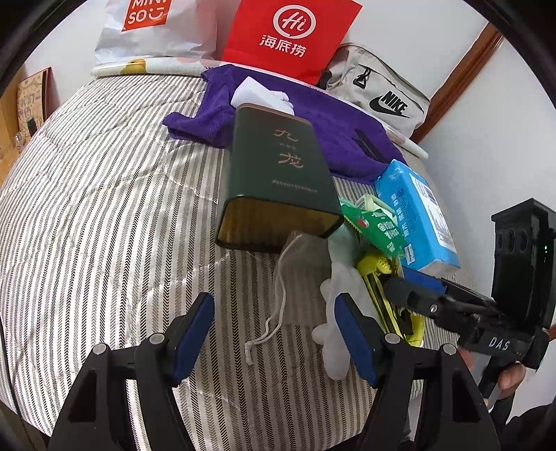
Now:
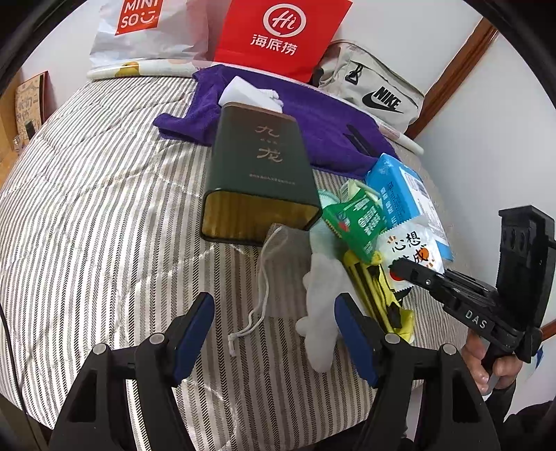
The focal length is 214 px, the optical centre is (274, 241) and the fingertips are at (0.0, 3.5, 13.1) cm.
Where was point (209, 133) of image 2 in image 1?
[221, 135]
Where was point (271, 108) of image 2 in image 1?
[285, 110]
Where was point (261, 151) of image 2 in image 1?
[282, 156]
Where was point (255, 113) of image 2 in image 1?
[271, 115]
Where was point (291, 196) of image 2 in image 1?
[312, 204]
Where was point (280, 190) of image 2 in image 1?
[302, 198]
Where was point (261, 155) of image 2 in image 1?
[282, 160]
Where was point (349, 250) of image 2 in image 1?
[364, 259]
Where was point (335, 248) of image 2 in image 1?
[352, 256]
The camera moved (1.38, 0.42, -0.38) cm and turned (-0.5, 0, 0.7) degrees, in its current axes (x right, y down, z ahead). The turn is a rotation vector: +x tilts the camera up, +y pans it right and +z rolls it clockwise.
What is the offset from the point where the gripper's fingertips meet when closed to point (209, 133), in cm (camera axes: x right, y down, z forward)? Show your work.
Same point in image 1: (221, 135)
Lens distortion: too large to triangulate
Depth by eye ≈ 19.8 cm
Right of the camera ≈ -6.9 cm
Down from the camera ≈ -11.4 cm
From the fingertips = (right, down, depth) - fingertips = (-6.9, -11.4, 19.8) - (0.0, 3.5, 13.1) = (-6.9, -14.9, 6.7) cm
Is that point where the fingertips would close? no
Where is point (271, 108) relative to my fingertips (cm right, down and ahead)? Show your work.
Same point in image 1: (285, 110)
Lens distortion: too large to triangulate
Depth by eye ≈ 22.0 cm
Right of the camera ≈ -0.4 cm
Down from the camera ≈ -15.9 cm
From the fingertips = (right, down, depth) - fingertips = (-0.4, -15.9, 22.0) - (0.0, 3.5, 13.1) = (-0.4, -19.4, 8.9) cm
Is that point where the fingertips would close? no
